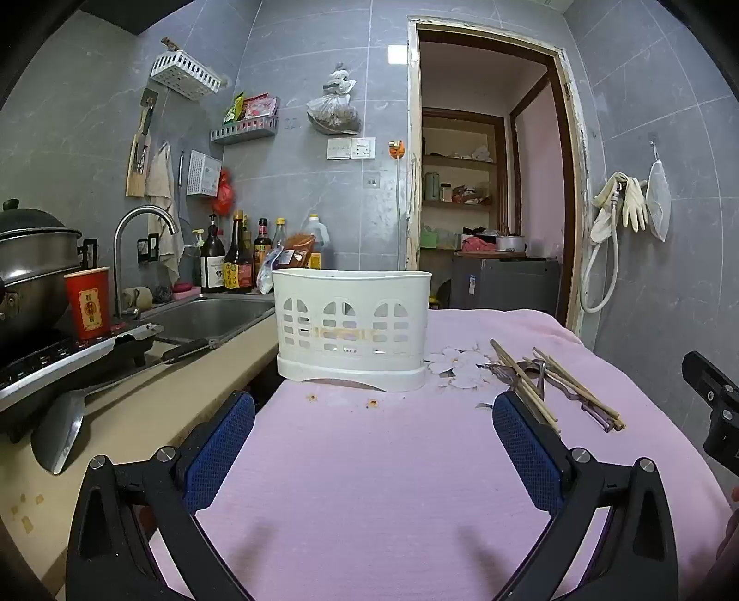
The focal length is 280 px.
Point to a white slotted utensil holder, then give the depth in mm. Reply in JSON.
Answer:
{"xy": [351, 328], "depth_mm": 299}

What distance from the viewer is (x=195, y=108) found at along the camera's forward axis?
66.5 centimetres

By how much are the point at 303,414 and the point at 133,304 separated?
1.934ft

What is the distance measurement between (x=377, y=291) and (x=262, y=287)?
2.073ft

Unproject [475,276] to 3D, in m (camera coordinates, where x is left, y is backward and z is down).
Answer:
(-0.529, -1.358, -0.177)

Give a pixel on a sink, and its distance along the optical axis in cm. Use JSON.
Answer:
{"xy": [208, 317], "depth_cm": 75.9}

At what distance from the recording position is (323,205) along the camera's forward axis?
94.2 centimetres

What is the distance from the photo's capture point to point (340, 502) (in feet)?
0.504

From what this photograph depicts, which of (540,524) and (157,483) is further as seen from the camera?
(540,524)

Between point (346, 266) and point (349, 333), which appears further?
point (346, 266)

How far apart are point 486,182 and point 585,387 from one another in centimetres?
227.4

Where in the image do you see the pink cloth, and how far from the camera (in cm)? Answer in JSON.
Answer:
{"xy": [369, 462], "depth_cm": 19.4}

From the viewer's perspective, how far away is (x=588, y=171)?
795mm

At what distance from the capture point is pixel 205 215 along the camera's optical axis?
34.88 inches

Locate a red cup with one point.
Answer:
(88, 301)

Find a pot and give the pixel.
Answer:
[33, 263]

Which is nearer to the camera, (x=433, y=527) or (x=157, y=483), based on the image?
(x=157, y=483)

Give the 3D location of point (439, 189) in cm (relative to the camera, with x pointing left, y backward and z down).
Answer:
(-54.7, -209.2, -98.6)

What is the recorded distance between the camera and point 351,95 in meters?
0.833

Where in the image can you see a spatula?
[60,429]

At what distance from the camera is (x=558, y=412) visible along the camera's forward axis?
9.58 inches

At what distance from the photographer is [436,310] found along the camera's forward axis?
0.650 m

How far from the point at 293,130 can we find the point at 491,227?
1798 millimetres
